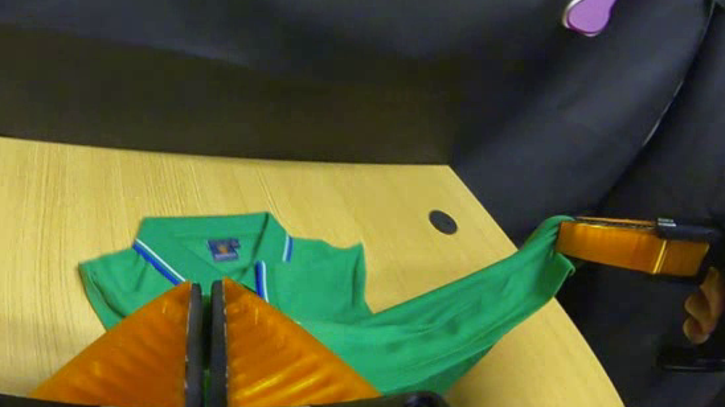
Prompt: What is the depth value of the surface at (564, 17)? Use mm.
Response: 501mm

Prompt: Which would the camera see as farther away: the surface at (540, 270) or the surface at (553, 35)?
Response: The surface at (553, 35)

Prompt: In this picture, how far from the camera is the surface at (259, 353)? Use mm.
Response: 100mm

Prompt: Estimate the camera's range to the surface at (151, 341). Use mm.
Response: 96mm

Prompt: camera to the surface at (203, 315) distance pls
Use mm.
Response: 117mm

